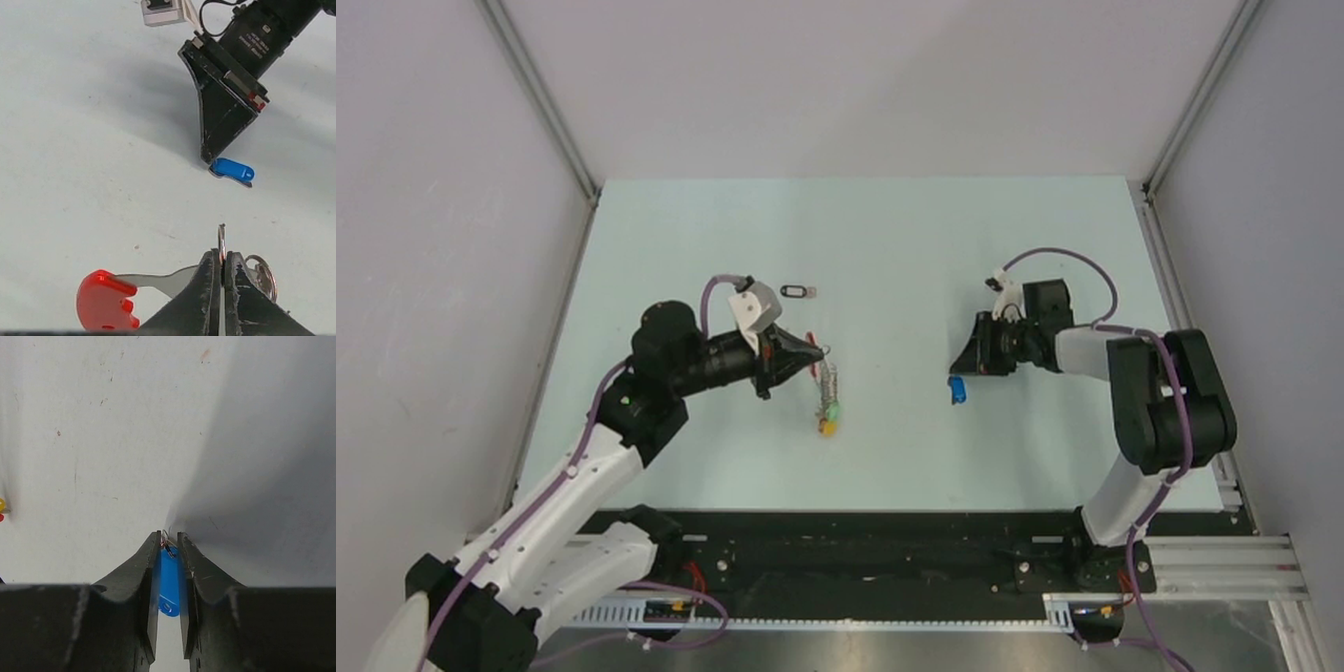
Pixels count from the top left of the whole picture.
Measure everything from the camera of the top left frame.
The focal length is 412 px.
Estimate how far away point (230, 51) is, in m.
0.40
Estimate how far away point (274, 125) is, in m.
0.52
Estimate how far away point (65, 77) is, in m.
0.53
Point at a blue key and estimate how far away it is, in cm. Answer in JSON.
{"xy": [233, 171], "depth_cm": 46.4}
